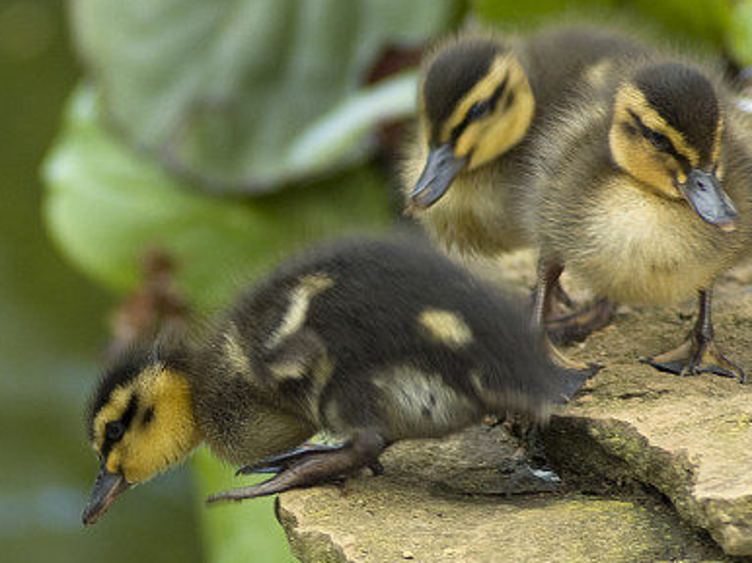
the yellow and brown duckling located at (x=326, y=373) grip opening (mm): 53
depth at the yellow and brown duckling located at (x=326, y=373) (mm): 642
